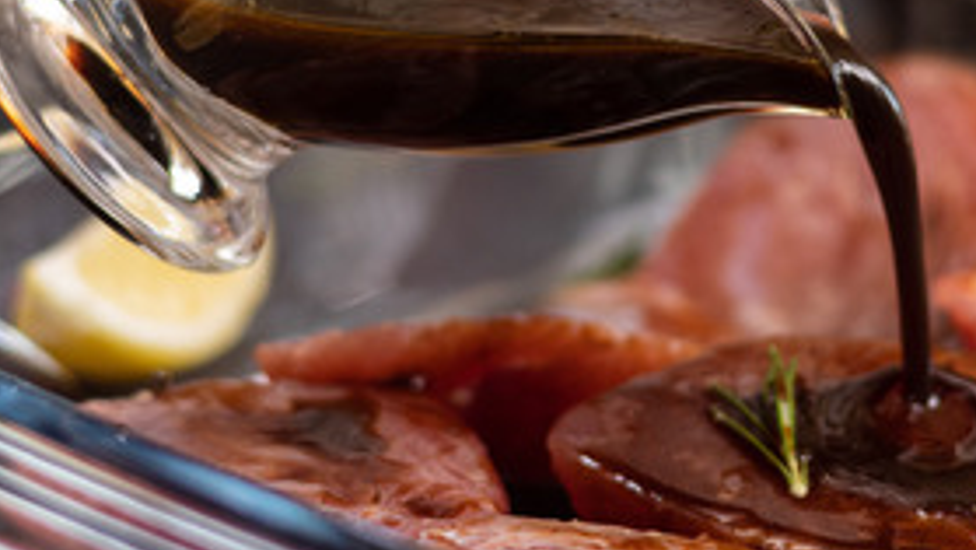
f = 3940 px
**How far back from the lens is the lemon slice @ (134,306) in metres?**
0.797 m

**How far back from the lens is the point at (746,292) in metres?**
0.851 m

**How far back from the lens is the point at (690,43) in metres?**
0.701 m

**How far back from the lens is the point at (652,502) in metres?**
0.704 m

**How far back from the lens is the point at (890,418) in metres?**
0.718 m

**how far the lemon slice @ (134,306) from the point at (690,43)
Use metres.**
0.156 m

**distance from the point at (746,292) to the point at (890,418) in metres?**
0.135 m

